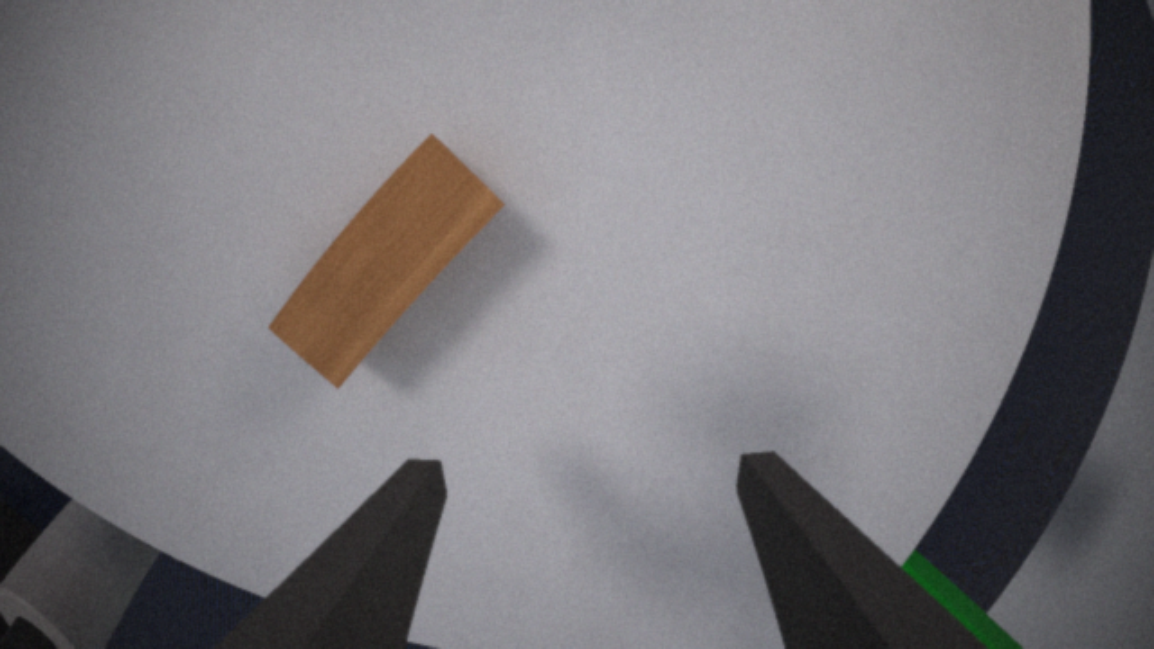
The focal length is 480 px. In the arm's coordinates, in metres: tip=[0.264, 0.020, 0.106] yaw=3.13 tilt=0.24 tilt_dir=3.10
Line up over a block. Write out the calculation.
Block: pixel (384, 260)
Going straight down, the gripper lands at: (540, 361)
Gap right in the picture ≈ -0.042 m
Gap up in the picture ≈ 0.043 m
Picture right, in the arm's axes = (cos(yaw), sin(yaw)) = (cos(3.13), sin(3.13)) = (-1.000, 0.012)
Picture up, in the arm's axes = (-sin(yaw), cos(yaw)) = (-0.012, -1.000)
Move = gap right × picture right + gap up × picture up = -0.042 × (-1.000, 0.012) + 0.043 × (-0.012, -1.000) = (0.041, -0.044) m
Target = tip + move = (0.264, 0.020) + (0.041, -0.044) = (0.305, -0.024) m
Distance to move = √(0.041² + (-0.044)²) = 0.060 m
Lined up already (within 0.02 m)? 0.060 ≥ 0.02, so no
